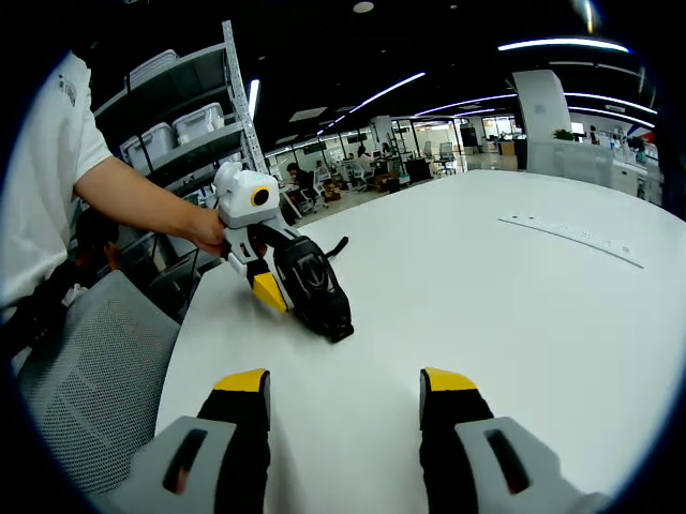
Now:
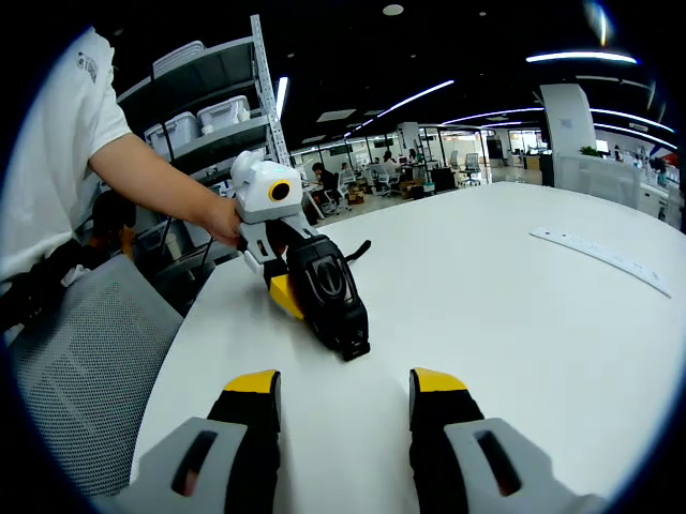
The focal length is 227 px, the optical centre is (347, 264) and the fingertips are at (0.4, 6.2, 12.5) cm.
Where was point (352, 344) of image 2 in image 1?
[338, 327]
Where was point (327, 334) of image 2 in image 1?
[315, 321]
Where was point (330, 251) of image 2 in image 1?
[312, 249]
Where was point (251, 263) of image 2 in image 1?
[236, 266]
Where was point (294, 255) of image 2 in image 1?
[282, 255]
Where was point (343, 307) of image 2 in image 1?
[327, 296]
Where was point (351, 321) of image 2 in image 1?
[335, 308]
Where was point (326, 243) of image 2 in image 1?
[308, 243]
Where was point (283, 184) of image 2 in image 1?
[263, 190]
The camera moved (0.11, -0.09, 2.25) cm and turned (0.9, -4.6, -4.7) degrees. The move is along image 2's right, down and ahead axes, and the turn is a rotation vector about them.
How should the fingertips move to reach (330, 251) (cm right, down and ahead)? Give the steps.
In image 1: (312, 249)
Lens distortion: small
With the camera's turn undone = (312, 249) rotated by (-0.9, 4.6, 4.7) degrees = (332, 251)
Shift in x = 332 - 330 = 2 px, too small to triangulate
Depth by eye ≈ 18.0 cm
Right of the camera = (x - centre x) × depth / focal length = (330 - 347) × 18.0 / 227 = -1.3 cm
Down from the camera = (y - centre y) × depth / focal length = (251 - 264) × 18.0 / 227 = -1.0 cm
From the fingertips = (right, down, depth) - fingertips = (-1.3, -1.0, 18.0) - (0.4, 6.2, 12.5) = (-1.7, -7.2, 5.5) cm
Is that point where the fingertips would close? no
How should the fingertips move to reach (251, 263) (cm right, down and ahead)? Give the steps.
In image 1: (236, 266)
Lens distortion: too large to triangulate
Depth by eye ≈ 23.5 cm
Right of the camera ≈ -10.5 cm
Down from the camera ≈ -0.1 cm
From the fingertips = (right, down, depth) - fingertips = (-10.5, -0.1, 23.5) - (0.4, 6.2, 12.5) = (-10.9, -6.3, 11.0) cm
Is that point where the fingertips would close? no
